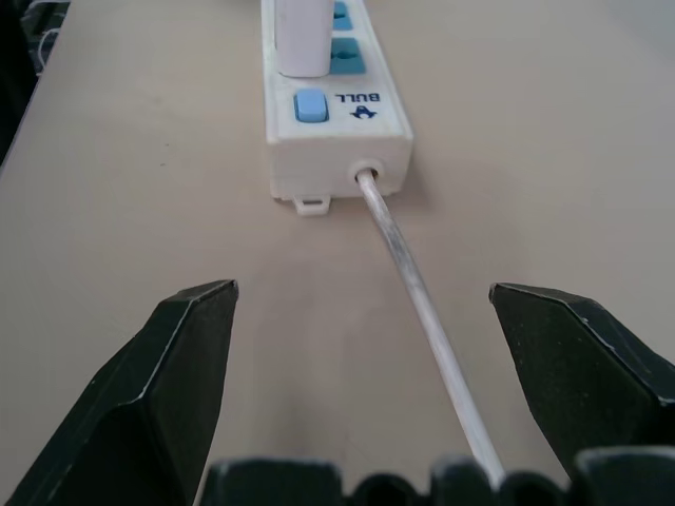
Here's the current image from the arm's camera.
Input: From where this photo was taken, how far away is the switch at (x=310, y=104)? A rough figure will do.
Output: Roughly 7 inches.
